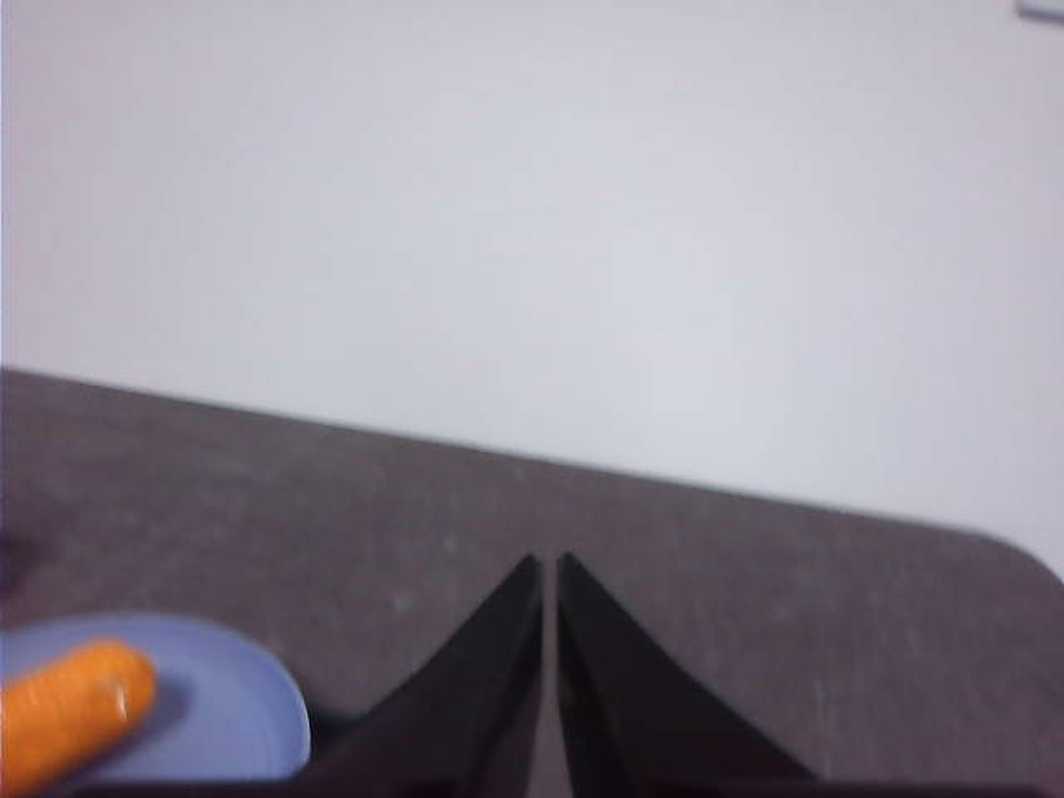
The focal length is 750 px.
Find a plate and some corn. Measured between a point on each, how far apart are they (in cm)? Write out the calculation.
Plate: at (235, 717), depth ≈ 38.7 cm
Corn: at (67, 714), depth ≈ 32.8 cm
Difference in the image plane ≈ 5.6 cm
Depth difference = 38.7 - 32.8 = 5.9 cm
Straight-line distance = √(difference in the image plane² + depth difference²) = √(5.6² + 5.9²) = 8.1 cm
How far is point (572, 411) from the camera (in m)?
0.769
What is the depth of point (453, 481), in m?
0.702
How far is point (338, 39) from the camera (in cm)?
67.0
